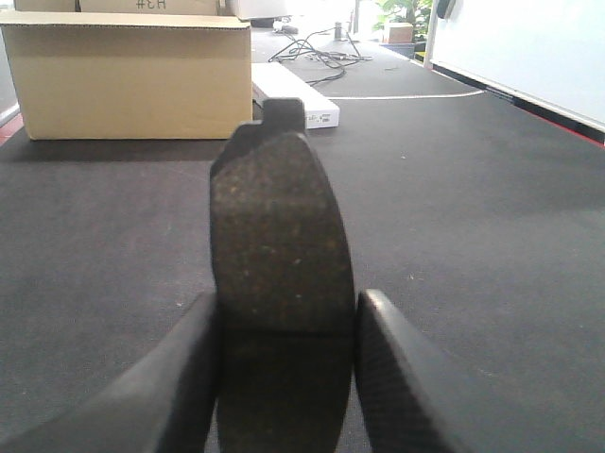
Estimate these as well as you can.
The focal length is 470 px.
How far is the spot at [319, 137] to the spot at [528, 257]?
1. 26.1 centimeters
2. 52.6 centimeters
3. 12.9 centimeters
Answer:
2
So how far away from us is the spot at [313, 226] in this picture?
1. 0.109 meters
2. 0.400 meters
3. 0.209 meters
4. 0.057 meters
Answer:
1
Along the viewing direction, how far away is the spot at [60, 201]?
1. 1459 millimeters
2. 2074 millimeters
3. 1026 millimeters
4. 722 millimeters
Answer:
4
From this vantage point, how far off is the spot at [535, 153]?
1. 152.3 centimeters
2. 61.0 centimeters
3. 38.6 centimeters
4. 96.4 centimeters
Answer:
4
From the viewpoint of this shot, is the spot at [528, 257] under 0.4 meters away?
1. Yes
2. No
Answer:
2
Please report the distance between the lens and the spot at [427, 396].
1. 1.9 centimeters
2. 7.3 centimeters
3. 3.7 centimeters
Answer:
2
